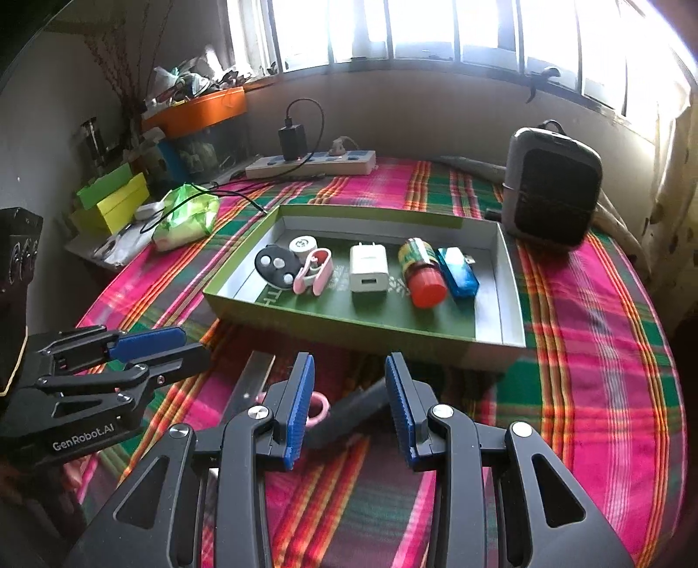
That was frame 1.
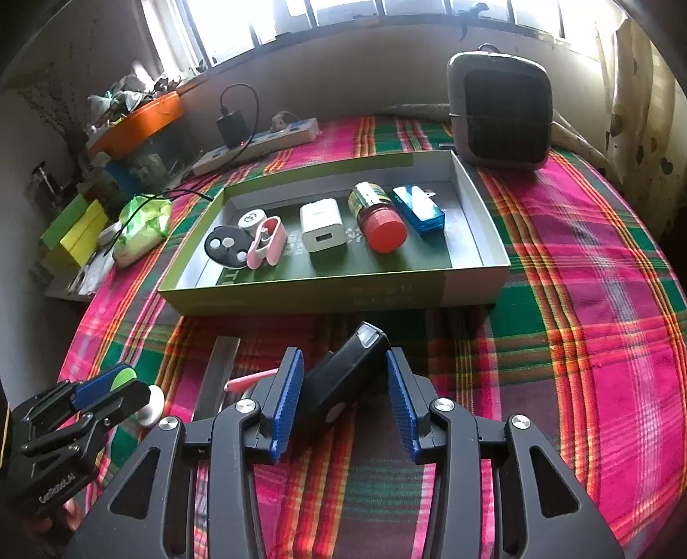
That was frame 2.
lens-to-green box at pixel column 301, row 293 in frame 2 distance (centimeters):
15.0
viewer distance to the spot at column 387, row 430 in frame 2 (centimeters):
11.6
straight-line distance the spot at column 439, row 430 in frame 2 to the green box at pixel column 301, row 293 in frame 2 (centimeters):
10.5
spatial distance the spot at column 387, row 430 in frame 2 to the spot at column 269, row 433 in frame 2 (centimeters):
6.9
